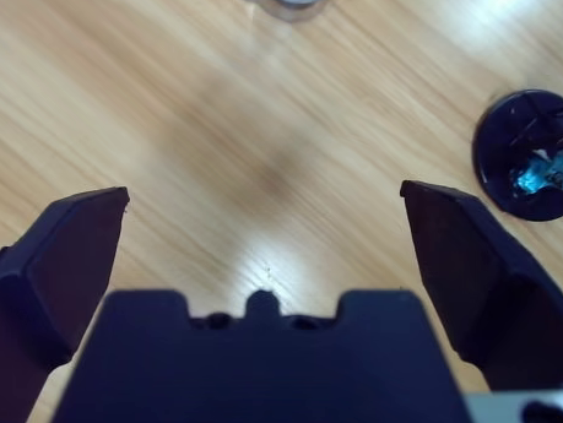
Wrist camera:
the black capsule stand at (501, 144) distance to camera (centimeters): 30.7
camera-to-point at (195, 280) distance (centimeters): 27.9
the point at (550, 50) distance from lens (centimeters): 32.6
